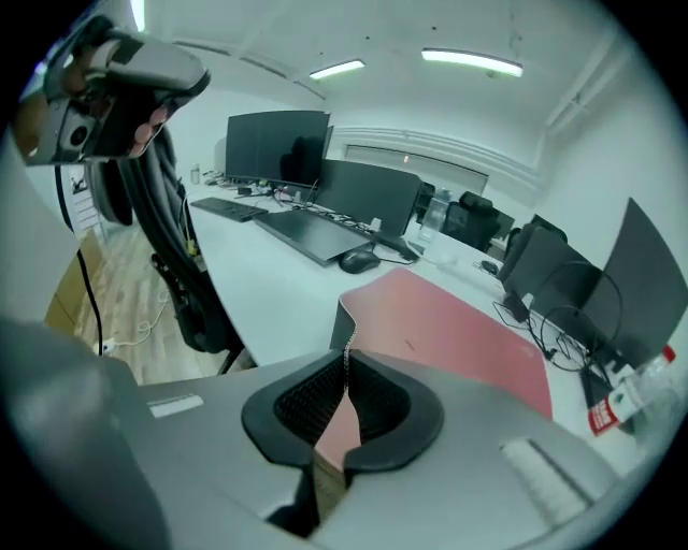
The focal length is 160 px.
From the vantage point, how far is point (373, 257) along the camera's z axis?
386 mm

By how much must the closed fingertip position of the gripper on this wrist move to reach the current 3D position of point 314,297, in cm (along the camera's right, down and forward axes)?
(-4.6, -0.6, 16.9)

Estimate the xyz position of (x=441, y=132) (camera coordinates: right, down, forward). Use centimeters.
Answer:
(187.0, -267.5, 226.5)

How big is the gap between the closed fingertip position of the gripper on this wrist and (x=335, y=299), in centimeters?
17.5

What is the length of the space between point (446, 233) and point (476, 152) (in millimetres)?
2048

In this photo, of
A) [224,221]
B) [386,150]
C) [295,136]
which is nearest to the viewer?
[224,221]

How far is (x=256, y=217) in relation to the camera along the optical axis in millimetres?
488

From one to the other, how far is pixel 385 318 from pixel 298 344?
0.473 ft

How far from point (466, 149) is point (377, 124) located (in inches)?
82.22

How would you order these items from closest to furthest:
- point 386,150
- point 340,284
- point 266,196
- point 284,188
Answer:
1. point 340,284
2. point 266,196
3. point 284,188
4. point 386,150

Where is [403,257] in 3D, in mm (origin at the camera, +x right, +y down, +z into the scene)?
(187, -41, 493)

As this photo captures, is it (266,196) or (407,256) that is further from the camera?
(266,196)

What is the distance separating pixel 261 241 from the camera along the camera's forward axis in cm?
40.4

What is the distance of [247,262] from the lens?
1.042 ft

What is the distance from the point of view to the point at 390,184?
0.549 metres

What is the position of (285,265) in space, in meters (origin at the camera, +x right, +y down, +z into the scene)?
(-0.128, -0.009, 0.334)

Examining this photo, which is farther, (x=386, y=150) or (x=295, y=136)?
(x=386, y=150)

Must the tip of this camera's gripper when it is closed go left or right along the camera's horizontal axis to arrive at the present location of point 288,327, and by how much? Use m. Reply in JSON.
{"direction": "left", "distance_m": 0.073}

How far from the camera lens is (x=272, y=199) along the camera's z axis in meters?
0.835

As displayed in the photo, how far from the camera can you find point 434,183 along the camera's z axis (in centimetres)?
303.2

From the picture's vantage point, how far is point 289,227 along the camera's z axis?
463 millimetres

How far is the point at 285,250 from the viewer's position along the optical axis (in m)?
0.386

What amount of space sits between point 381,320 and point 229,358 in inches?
34.10

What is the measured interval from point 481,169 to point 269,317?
4.046m

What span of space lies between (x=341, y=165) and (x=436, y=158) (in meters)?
3.478

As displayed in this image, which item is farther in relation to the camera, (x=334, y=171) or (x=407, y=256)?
(x=334, y=171)

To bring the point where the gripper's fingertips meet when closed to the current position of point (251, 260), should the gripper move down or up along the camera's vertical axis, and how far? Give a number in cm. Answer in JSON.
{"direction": "up", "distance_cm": 7.4}
